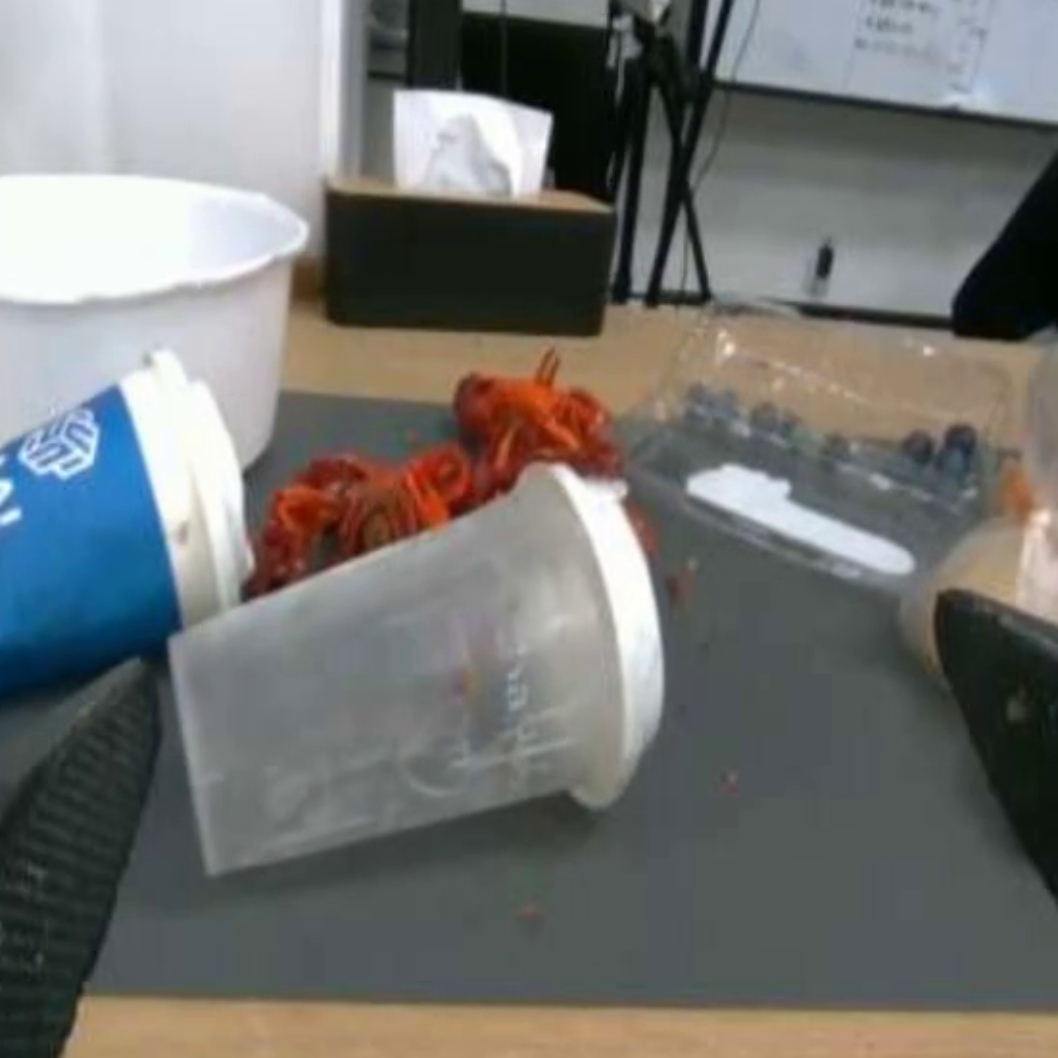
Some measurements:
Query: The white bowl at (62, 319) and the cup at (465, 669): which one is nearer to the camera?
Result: Looks like the cup.
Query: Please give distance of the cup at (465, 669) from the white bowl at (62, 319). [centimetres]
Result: ~23.2cm
